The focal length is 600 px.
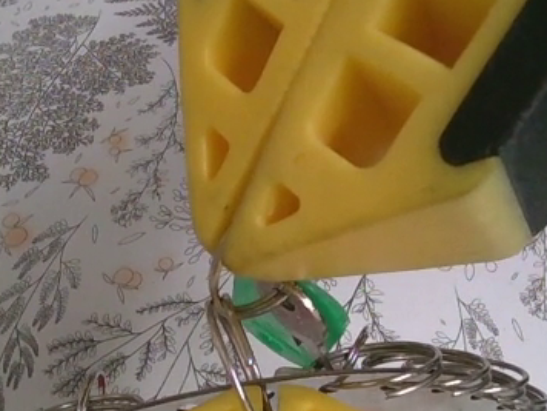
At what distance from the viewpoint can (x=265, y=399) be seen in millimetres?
85

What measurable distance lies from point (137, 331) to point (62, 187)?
0.316 ft

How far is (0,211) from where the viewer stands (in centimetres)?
30.0

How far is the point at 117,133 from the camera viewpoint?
0.337m

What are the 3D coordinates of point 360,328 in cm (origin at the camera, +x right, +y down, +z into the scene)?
(3.8, 5.5, 26.7)

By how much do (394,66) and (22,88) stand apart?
0.345 m

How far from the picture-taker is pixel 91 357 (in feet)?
0.831

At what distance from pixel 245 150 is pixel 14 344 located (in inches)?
8.74

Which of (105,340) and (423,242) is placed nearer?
(423,242)

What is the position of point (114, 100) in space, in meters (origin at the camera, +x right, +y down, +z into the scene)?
(-0.095, -0.062, 0.354)

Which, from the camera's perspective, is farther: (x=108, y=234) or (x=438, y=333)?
(x=108, y=234)

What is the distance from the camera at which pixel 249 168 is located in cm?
7.5

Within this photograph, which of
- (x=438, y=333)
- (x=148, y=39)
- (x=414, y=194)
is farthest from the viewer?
(x=148, y=39)

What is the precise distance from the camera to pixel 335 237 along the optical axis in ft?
0.222

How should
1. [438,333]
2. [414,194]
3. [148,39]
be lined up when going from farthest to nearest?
[148,39], [438,333], [414,194]

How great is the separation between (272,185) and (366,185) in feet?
0.043

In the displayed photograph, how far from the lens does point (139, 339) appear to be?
0.260m

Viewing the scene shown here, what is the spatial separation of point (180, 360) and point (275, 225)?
19.7 centimetres

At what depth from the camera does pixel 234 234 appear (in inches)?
3.01

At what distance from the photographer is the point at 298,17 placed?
68mm

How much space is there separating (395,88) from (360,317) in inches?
8.59

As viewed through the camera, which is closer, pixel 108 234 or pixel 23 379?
pixel 23 379

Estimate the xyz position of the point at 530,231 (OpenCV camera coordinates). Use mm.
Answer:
(34, 3, 79)
